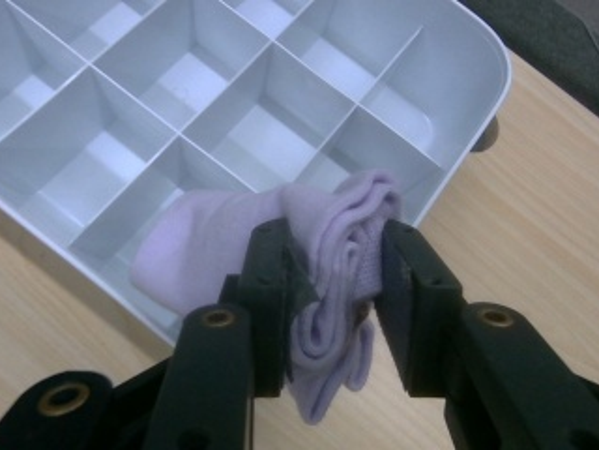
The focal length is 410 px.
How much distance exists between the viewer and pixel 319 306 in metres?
0.093

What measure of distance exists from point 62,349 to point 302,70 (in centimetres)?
21.1

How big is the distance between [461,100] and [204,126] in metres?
0.165

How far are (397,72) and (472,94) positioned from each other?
0.057m

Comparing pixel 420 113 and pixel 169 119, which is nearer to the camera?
pixel 169 119

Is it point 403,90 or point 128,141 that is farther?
point 403,90

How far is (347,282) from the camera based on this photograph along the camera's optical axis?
0.094m

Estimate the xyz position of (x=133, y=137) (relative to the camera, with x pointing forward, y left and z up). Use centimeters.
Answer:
(26.1, 10.7, 5.6)

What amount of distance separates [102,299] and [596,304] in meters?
0.329

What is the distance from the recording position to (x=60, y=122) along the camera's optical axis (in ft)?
0.731

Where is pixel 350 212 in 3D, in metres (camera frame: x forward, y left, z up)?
(0.096, -0.012, 0.003)

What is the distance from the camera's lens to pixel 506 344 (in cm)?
6.2

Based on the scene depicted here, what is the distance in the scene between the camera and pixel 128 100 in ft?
0.717

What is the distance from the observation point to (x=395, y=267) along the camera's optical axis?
0.087 metres

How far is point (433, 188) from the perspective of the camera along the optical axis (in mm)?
208

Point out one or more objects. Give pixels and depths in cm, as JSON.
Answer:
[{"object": "rolled lilac sock", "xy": [319, 254], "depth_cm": 9.2}, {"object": "white divided tray", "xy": [476, 104], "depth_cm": 25.0}]

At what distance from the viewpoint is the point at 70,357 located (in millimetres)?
227

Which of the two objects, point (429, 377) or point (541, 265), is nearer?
point (429, 377)
